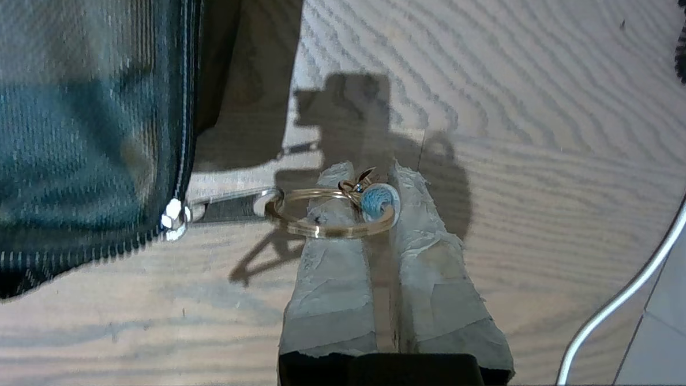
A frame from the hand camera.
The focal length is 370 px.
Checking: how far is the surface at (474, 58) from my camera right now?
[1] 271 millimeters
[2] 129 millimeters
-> 1
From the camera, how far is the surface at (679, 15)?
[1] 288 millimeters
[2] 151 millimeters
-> 1
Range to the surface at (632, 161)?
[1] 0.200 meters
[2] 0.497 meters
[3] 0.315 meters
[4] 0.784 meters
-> 3
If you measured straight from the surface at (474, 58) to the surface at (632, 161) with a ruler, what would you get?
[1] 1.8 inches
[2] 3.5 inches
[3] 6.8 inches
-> 3
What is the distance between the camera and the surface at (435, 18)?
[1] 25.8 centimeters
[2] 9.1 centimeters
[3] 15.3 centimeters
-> 1
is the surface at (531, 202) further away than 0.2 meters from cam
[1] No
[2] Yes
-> 2
